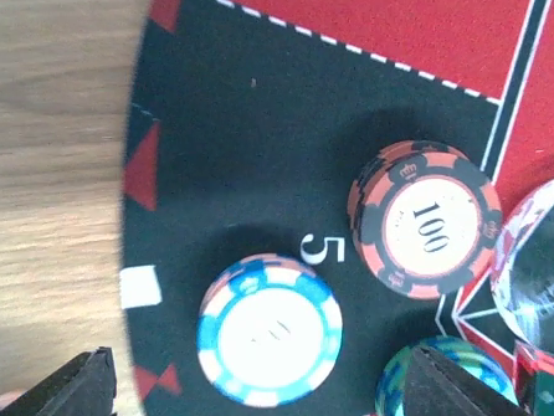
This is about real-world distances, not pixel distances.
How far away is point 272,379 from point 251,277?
30mm

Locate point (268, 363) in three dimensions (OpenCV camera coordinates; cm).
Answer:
(-0.2, 4.3, 13.4)

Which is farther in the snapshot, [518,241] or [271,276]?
[518,241]

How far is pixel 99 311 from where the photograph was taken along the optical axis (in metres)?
0.14

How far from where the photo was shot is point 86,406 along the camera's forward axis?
0.08 meters

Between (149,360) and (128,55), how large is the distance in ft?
0.29

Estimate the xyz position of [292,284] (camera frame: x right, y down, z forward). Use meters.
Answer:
(0.004, 0.021, 0.131)

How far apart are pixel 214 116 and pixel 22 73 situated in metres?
0.05

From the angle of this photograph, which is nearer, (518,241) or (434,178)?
(434,178)

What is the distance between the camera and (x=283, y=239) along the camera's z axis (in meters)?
0.14

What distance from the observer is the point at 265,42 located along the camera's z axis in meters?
0.13

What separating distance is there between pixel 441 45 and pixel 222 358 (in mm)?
107

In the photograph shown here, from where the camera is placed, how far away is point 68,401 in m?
0.08

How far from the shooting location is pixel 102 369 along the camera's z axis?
92 mm

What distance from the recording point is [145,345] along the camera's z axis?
142mm

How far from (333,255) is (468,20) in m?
0.08

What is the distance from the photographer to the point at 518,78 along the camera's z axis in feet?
0.48

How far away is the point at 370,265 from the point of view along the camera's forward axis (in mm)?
131

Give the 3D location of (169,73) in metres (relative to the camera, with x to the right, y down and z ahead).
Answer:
(-0.029, -0.036, 0.130)

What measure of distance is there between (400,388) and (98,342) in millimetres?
89
